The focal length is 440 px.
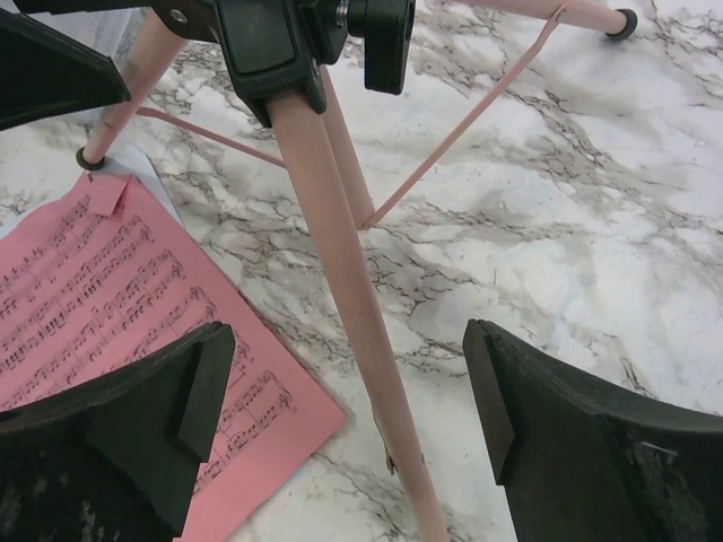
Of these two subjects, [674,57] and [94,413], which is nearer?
[94,413]

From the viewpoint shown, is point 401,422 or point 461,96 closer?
point 401,422

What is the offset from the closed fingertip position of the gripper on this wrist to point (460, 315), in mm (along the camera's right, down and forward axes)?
(71, 9, 154)

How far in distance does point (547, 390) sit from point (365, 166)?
0.273 metres

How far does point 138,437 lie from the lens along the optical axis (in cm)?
8.9

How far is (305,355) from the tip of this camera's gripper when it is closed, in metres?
0.172

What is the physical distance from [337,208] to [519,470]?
80 mm

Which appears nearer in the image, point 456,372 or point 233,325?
point 456,372

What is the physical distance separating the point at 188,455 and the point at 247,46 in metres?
0.100

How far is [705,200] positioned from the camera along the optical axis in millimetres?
296

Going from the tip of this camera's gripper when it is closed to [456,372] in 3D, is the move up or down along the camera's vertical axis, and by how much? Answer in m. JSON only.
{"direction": "down", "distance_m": 0.046}

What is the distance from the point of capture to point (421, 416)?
0.294 m

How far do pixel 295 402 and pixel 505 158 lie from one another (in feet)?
0.753

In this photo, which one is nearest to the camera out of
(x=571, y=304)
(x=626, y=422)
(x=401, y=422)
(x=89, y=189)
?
(x=626, y=422)

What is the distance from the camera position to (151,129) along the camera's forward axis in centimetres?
36.9

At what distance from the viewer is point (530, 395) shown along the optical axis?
0.094 m

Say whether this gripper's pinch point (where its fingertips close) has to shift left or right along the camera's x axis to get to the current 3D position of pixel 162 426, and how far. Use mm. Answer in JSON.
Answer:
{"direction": "left", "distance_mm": 40}

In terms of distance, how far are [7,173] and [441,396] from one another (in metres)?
0.411

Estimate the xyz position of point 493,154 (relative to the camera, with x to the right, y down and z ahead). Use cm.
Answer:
(9.4, -8.8, 32.4)

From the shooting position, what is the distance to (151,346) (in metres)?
0.329

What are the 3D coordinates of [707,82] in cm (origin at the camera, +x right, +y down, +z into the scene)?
(24.5, -13.7, 31.2)

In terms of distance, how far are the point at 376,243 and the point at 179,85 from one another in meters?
0.224

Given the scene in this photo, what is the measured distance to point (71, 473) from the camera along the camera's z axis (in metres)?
0.069

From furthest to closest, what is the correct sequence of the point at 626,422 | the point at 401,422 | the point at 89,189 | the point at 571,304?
the point at 89,189 → the point at 571,304 → the point at 401,422 → the point at 626,422

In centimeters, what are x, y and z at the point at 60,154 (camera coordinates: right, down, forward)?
(-26.3, -10.4, 37.8)

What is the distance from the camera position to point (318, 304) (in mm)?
319

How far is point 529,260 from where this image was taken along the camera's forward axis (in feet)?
0.999
